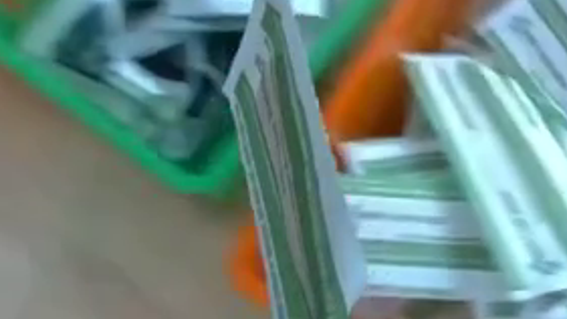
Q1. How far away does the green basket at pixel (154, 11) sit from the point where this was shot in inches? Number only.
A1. 8.6

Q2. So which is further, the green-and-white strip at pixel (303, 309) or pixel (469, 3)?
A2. pixel (469, 3)

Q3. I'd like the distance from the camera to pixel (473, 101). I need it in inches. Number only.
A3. 7.6

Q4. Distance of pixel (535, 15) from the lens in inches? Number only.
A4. 8.2

